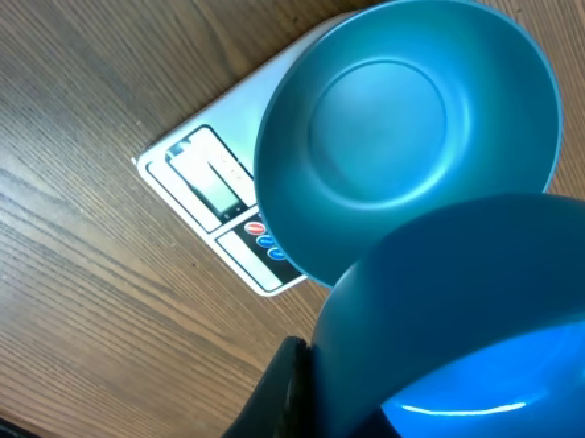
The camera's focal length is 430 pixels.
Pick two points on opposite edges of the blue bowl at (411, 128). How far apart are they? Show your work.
Real size ~ 15.8 cm
Edges: (256, 188), (546, 59)
Apparent size = sqrt((546 - 256)**2 + (188 - 59)**2) = 317 px
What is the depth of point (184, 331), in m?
0.374
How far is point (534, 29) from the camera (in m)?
0.309
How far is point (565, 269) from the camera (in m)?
0.064
